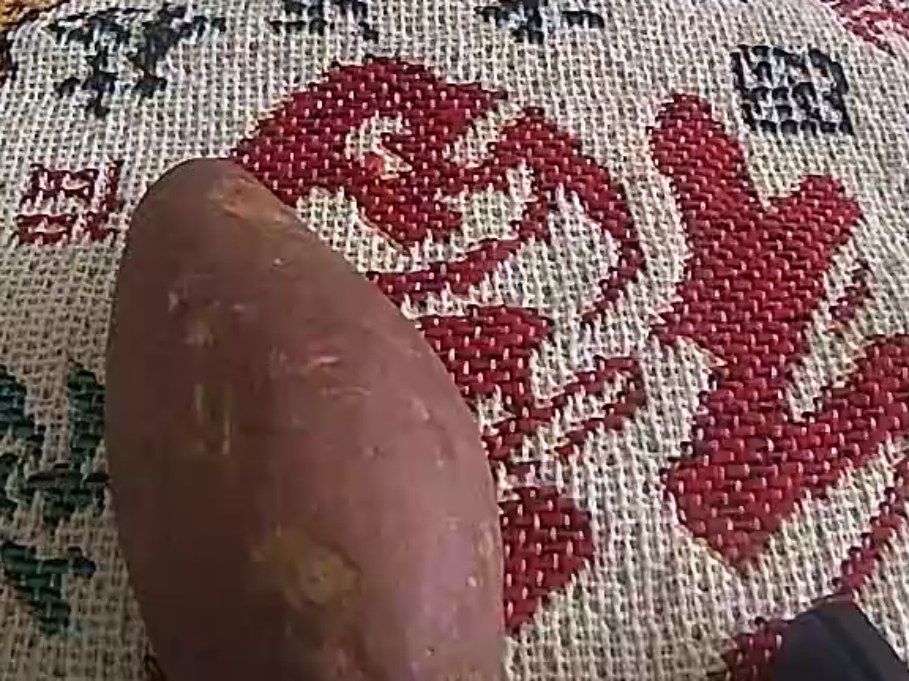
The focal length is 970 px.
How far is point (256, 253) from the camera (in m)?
0.106
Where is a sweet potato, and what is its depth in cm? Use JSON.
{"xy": [303, 489], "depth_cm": 8.5}
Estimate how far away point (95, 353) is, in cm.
13.4
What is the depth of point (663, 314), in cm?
13.8
